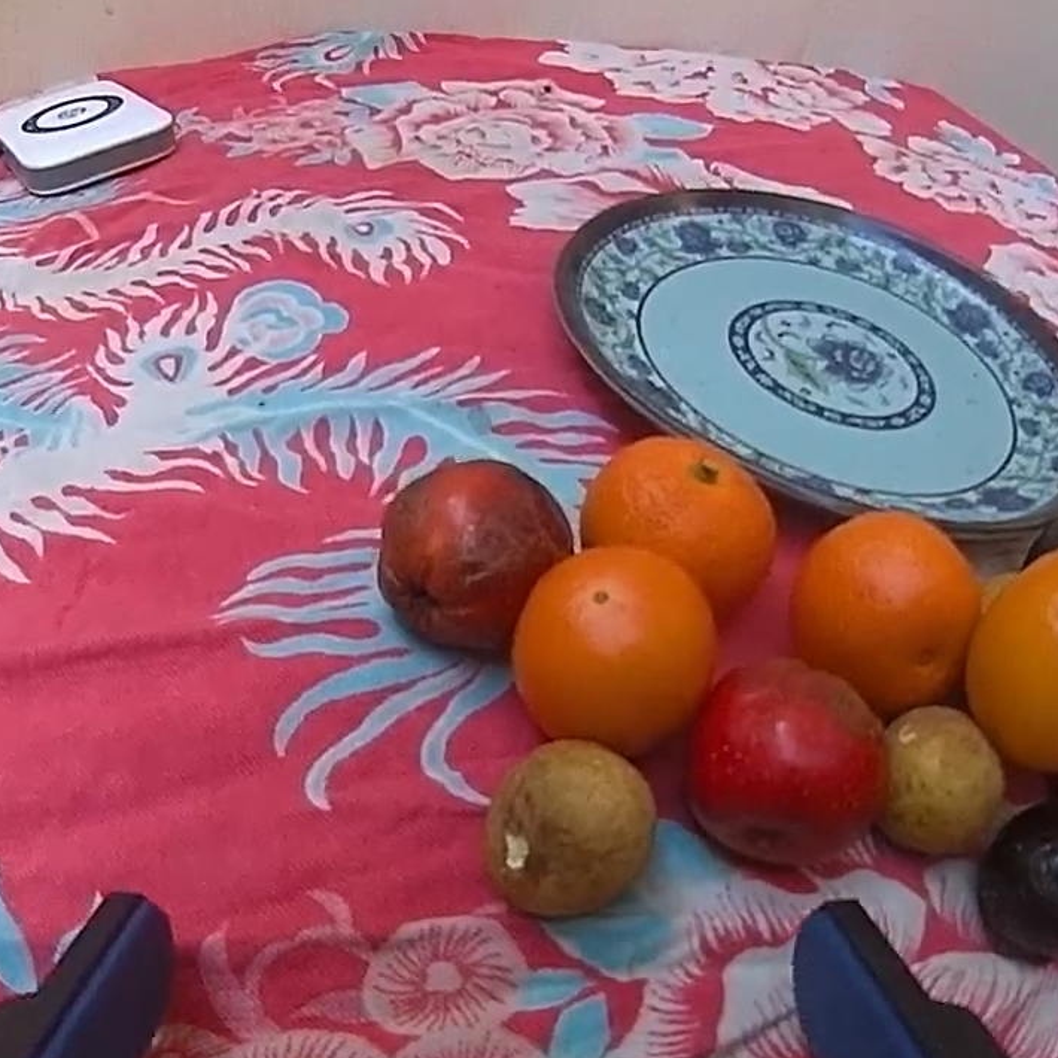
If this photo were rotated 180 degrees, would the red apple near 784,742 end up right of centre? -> No.
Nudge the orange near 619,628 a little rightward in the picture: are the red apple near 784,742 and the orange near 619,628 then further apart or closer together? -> Closer together.
